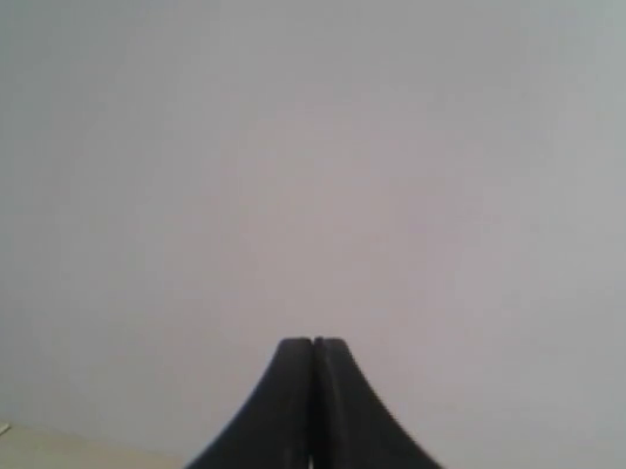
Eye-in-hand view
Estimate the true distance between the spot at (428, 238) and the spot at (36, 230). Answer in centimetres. 42.4cm.
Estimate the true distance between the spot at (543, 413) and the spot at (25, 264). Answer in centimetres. 59.3cm.
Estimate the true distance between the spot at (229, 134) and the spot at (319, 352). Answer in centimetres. 50.4cm.
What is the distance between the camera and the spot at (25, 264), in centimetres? 64.7cm.
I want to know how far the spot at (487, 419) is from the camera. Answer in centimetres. 64.6cm.
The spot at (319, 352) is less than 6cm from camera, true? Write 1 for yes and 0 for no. 0
